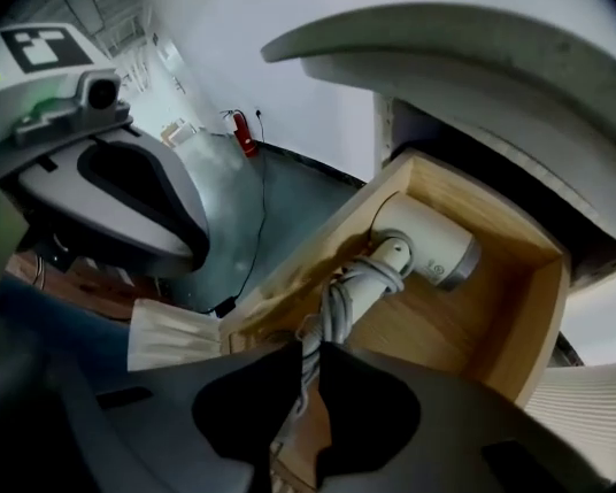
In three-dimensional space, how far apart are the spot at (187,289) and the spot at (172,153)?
About 123.7 centimetres apart.
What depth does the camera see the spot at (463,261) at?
The depth is 13.4 centimetres.
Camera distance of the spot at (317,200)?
I'd estimate 113.5 centimetres.
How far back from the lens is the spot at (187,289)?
Close to 103.5 centimetres.
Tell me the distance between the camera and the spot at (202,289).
101.4 centimetres, roughly.
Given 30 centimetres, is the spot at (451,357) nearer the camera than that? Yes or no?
Yes
